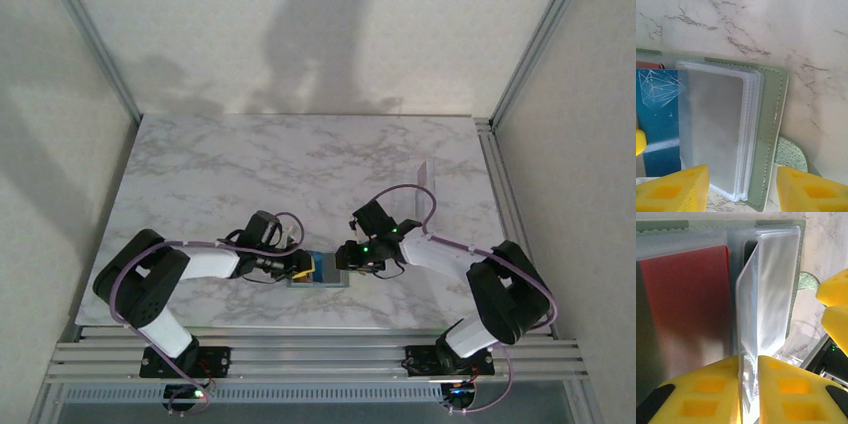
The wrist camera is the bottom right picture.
The fingertips will meet the red card at (686,302) after a gripper-frame move of 2.5 cm to the left, 3.8 cm up and 0.4 cm back.
